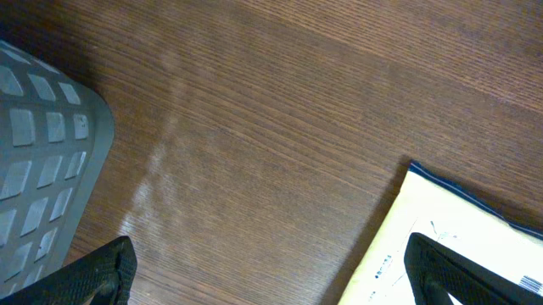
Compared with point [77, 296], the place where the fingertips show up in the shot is higher.
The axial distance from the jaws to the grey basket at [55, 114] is 0.097 m.
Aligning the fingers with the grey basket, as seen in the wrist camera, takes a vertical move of 0.017 m up.
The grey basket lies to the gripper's left.
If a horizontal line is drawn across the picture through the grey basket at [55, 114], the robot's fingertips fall below it.
